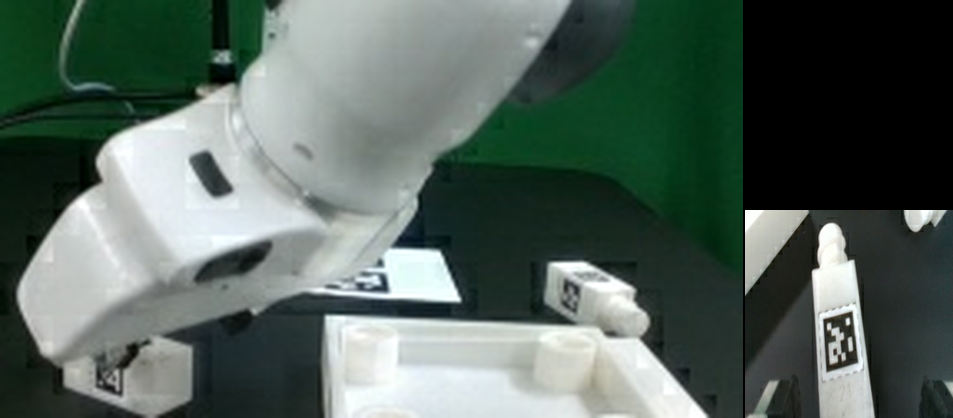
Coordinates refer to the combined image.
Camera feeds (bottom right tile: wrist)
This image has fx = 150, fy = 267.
measured depth of the leg located at (838, 321): 9.4 cm
est. distance the leg located at (838, 321) to the point at (817, 393): 4.1 cm
the point at (839, 354)/the point at (889, 408) closer to camera: The point at (839, 354)
measured distance the point at (889, 408) to the point at (915, 275): 7.2 cm
